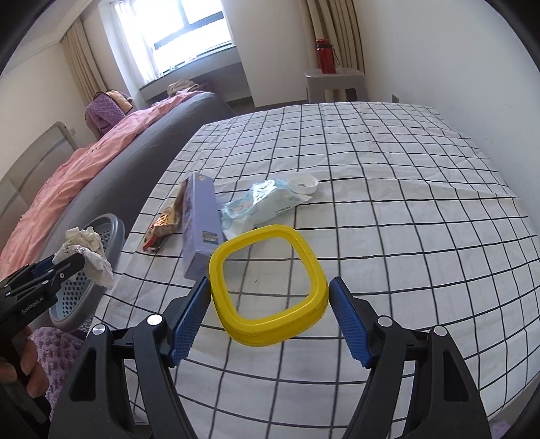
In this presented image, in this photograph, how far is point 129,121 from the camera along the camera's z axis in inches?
36.90

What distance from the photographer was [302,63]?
140.6 cm

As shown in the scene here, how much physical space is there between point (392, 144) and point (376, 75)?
1268 millimetres

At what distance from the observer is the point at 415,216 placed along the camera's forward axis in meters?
0.200

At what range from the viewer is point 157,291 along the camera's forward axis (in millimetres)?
215

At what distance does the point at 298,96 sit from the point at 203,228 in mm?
1964

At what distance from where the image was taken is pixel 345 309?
0.087m

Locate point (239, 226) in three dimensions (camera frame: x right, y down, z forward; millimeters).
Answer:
(-32, 0, 214)

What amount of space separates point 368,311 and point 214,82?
271.8 centimetres

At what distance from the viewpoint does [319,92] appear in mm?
784

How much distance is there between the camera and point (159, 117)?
77.6cm

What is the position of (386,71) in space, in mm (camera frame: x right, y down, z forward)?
(693, -919, 829)

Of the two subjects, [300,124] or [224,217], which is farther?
[300,124]

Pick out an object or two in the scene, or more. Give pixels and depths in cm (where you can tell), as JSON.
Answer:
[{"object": "paper ball", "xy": [86, 253]}, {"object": "yellow plastic ring", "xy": [270, 285]}, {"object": "white cap", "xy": [302, 182], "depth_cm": 26.3}]

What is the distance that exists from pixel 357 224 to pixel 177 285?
21.7 centimetres

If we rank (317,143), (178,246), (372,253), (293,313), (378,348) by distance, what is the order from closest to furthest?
(378,348) < (293,313) < (372,253) < (178,246) < (317,143)

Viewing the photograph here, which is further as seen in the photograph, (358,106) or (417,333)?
(358,106)

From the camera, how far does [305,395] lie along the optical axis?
118 millimetres
